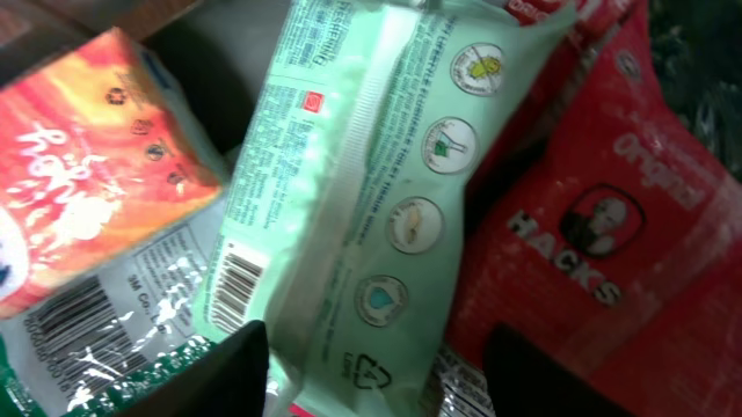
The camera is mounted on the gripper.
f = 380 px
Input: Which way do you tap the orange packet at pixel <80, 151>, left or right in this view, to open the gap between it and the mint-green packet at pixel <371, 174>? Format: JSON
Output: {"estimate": "left"}
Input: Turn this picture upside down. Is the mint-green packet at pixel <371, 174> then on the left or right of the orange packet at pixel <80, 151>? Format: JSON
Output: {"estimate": "left"}
